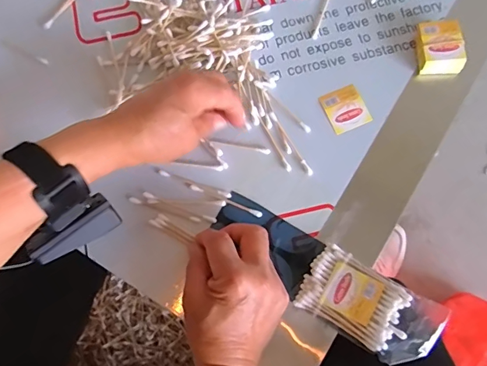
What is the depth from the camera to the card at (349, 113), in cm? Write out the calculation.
Edge pixels: (335, 90), (355, 128)
Real span parallel to the image plane ~ 4.3 cm
Apparent span = sqrt((355 - 335)**2 + (128 - 90)**2) = 43 px
Focal length ~ 430 px
Depth = focal length * real span / apparent span = 430 * 4.3 / 43 = 43.0 cm
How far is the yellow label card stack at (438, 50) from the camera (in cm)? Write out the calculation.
Edge pixels: (441, 20), (441, 74)
Real span parallel to the image plane ~ 5.5 cm
Apparent span = 74 - 20 = 54 px
Depth = focal length * real span / apparent span = 430 * 5.5 / 54 = 43.8 cm
